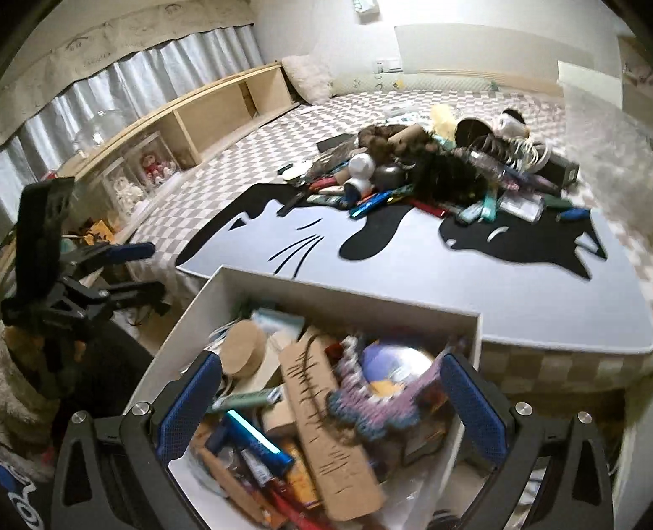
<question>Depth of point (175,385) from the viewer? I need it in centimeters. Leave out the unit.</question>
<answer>7.8</answer>
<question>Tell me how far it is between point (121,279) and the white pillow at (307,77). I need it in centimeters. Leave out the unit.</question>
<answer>127.9</answer>
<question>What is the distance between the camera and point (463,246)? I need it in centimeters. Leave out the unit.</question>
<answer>29.6</answer>
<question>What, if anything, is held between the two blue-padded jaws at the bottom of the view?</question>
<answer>Nothing appears to be held.</answer>
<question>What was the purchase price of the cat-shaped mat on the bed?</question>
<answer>The photograph does not show what the mat cost.</answer>
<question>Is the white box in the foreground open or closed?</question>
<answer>Open.</answer>
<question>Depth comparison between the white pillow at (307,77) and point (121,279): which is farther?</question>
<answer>white pillow at (307,77)</answer>
